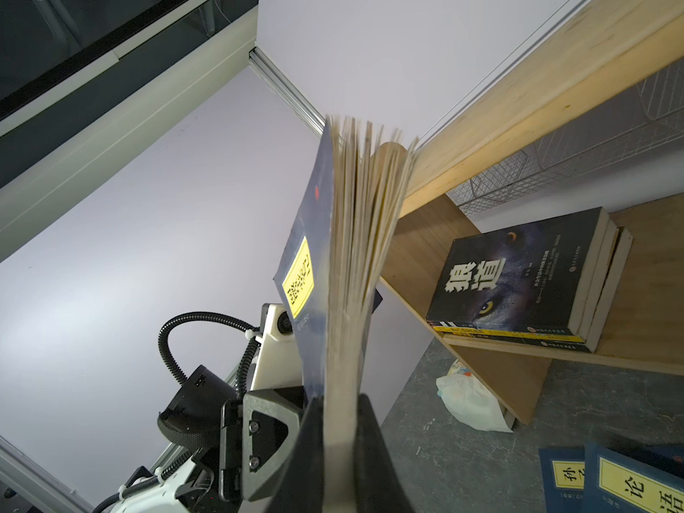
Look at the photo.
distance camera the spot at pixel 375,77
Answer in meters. 0.644
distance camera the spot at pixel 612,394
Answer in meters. 0.435
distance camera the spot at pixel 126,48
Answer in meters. 1.684
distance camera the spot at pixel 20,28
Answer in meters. 1.395
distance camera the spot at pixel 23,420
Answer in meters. 0.602
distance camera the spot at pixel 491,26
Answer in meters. 0.438
